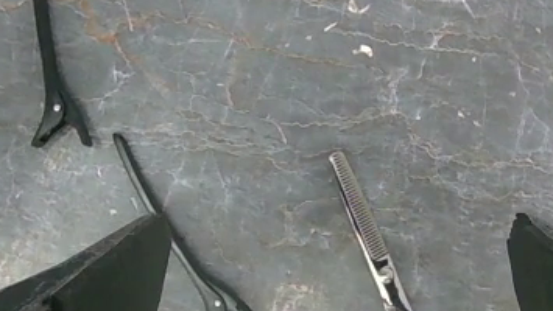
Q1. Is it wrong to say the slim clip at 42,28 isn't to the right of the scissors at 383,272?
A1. No.

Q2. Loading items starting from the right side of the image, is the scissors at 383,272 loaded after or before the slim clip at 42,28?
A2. Before.

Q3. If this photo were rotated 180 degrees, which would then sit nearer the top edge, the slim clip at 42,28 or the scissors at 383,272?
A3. The scissors.

